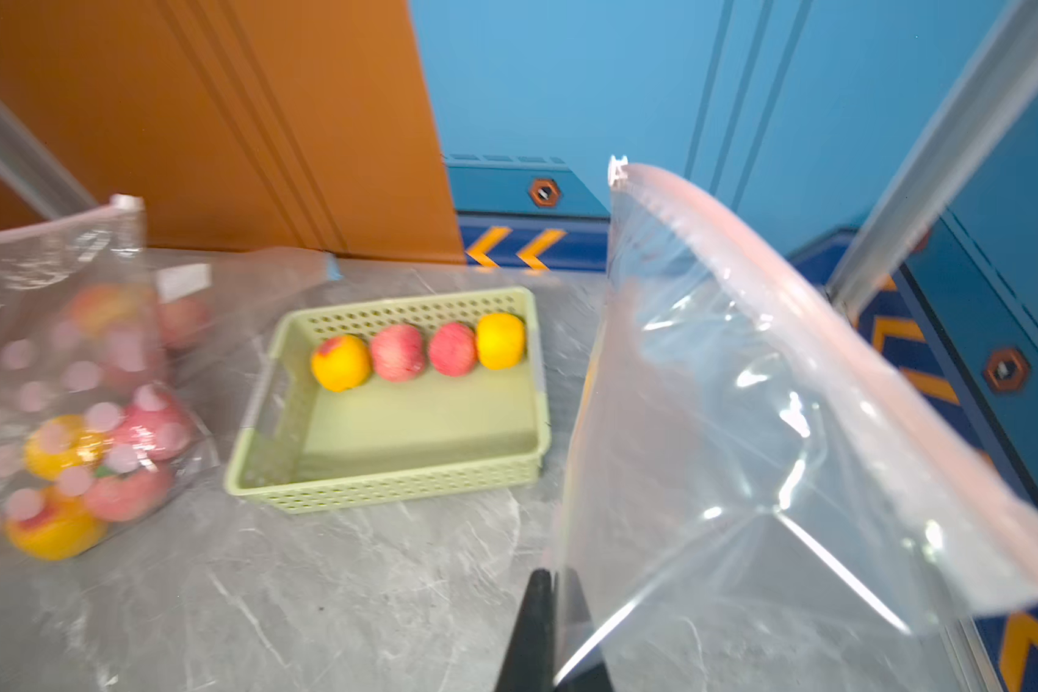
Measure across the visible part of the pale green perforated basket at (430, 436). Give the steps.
Actual span ≈ 22.2 cm
Edge pixels: (369, 302), (393, 500)
Span in pixels = √((393 − 369)² + (500 − 302)²) = 199 px
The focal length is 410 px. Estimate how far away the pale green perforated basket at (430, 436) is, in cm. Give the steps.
Distance from the camera = focal length × actual span ÷ span in pixels = 410 × 22.2 ÷ 199 = 45.7 cm
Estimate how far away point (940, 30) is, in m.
0.395
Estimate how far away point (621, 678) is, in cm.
35.1
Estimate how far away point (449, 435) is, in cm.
48.0
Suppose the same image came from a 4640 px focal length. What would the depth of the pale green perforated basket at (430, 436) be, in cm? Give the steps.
Distance from the camera = focal length × actual span ÷ span in pixels = 4640 × 22.2 ÷ 199 = 517.6 cm
